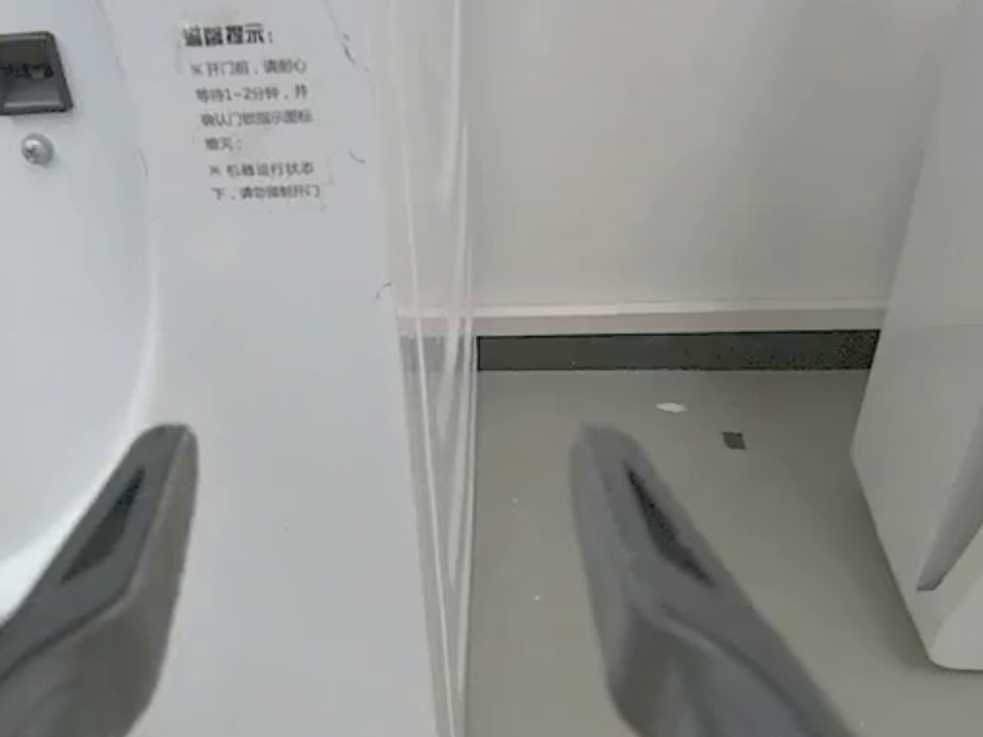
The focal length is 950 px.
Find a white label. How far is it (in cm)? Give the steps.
Location: (245, 78)
Opposite edges: (236, 24), (275, 209)
Apparent size = √((275 - 236)² + (209 - 24)²) = 189 px
Actual size ≈ 4.7 cm
Distance from the camera = focal length × actual size / apparent size = 950 × 4.7 / 189 = 23.6 cm
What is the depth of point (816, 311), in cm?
81.4
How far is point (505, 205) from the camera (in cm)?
80.5
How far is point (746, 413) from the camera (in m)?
0.830
